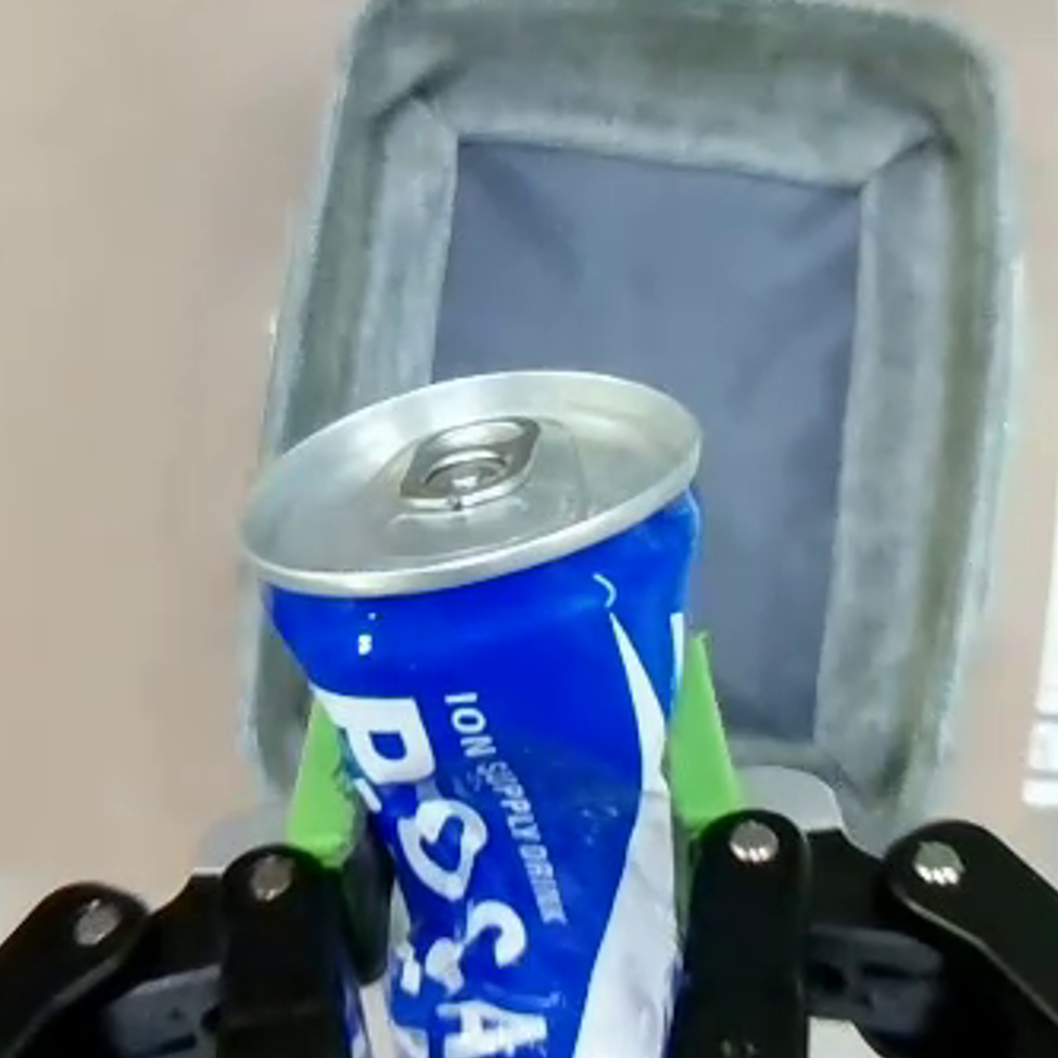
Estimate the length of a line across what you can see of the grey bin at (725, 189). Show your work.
Physical span ~ 23.0 cm
Opposite edges: (287, 280), (1000, 454)
Span in pixels = sqrt((1000 - 287)**2 + (454 - 280)**2) = 734 px
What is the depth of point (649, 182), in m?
0.424
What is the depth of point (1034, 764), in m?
0.518
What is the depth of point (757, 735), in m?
0.403
